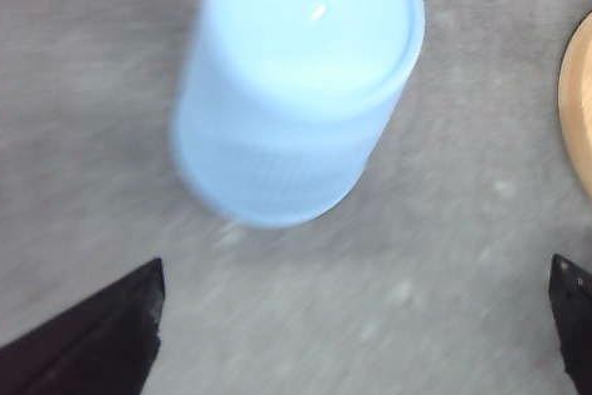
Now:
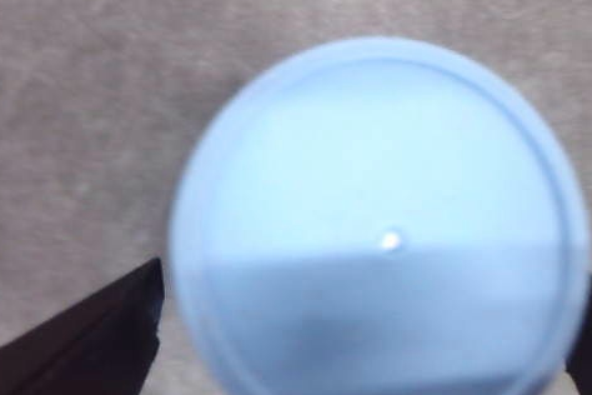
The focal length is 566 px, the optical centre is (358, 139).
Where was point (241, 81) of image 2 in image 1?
hidden
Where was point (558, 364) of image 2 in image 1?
moved
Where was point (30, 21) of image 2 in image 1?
out of view
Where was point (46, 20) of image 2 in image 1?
out of view
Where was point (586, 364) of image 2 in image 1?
on the gripper
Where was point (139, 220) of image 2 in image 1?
[168, 90]
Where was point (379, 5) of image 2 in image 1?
out of view
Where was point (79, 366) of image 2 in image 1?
on the gripper
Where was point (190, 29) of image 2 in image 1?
out of view
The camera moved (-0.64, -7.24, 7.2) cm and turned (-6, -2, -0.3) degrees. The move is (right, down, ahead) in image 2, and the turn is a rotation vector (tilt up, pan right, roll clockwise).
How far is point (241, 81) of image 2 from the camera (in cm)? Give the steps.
Match in image 1: hidden, so can't triangulate
Depth ~ 18.7 cm
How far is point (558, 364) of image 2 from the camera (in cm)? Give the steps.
Match in image 1: it moved, so can't triangulate
Depth ~ 8.1 cm
